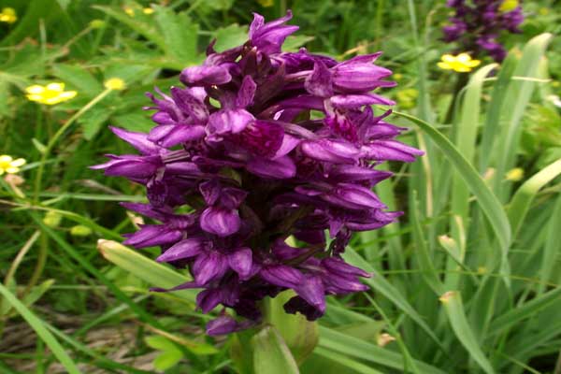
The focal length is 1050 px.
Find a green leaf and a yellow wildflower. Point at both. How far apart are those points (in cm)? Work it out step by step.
Green leaf: pixel (518, 107), depth ≈ 39.6 cm
Yellow wildflower: pixel (49, 93), depth ≈ 38.9 cm
Offset in the image plane ≈ 17.5 cm
Depth offset = 39.6 - 38.9 = 0.7 cm
Straight-line distance = sqrt(offset in the image plane^2 + depth offset^2) = sqrt(17.5^2 + 0.7^2) = 17.5 cm
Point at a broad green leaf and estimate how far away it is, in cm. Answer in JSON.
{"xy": [467, 144], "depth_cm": 38.9}
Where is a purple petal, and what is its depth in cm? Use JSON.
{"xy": [359, 100], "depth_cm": 27.3}
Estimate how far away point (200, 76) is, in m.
0.27
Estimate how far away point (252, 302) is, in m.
0.29
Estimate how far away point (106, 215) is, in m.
0.45
